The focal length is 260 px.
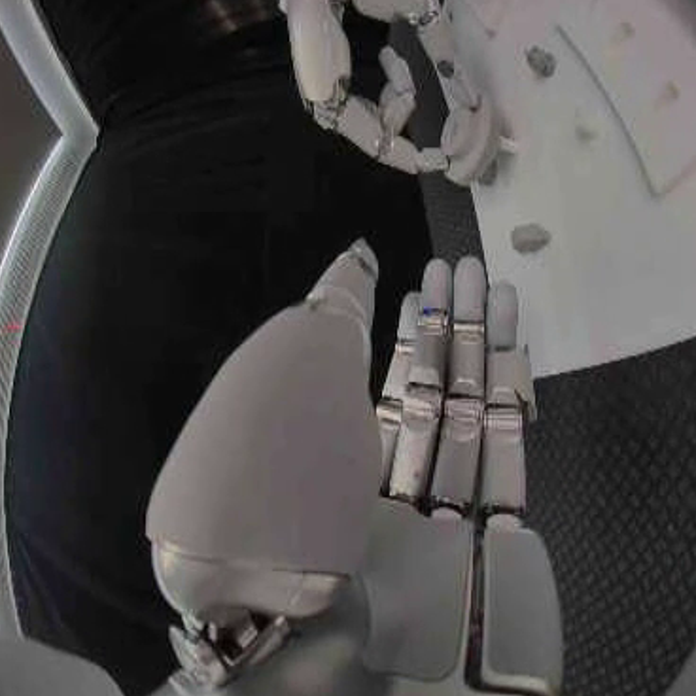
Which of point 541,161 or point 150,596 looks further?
point 150,596

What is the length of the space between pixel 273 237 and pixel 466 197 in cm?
61.2

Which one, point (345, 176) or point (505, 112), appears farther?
point (345, 176)

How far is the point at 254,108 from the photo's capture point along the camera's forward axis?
2.973ft

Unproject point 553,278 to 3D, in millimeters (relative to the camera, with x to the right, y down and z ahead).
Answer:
(144, -38, 146)

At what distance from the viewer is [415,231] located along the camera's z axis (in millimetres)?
727

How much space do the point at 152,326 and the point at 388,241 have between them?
78.3cm

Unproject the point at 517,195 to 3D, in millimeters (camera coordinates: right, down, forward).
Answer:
(140, -100, 173)

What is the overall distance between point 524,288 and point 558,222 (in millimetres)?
56

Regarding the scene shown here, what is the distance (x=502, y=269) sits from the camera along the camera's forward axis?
0.210 m

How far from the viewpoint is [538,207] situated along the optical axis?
0.150 m

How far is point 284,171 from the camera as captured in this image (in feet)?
2.633

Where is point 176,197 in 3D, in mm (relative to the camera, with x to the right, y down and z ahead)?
(-674, -479, 818)

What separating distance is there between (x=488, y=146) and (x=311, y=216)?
662 millimetres

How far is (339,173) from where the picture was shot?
0.789 meters

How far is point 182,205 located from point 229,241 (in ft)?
0.999

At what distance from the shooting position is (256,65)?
966mm

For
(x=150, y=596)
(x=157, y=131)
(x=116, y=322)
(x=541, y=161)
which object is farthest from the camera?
(x=157, y=131)

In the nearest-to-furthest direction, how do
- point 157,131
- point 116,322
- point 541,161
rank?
point 541,161 < point 116,322 < point 157,131

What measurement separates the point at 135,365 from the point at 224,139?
803mm

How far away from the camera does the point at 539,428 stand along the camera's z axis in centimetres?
16.3

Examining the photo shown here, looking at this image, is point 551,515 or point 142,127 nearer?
point 551,515

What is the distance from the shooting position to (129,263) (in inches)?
29.91
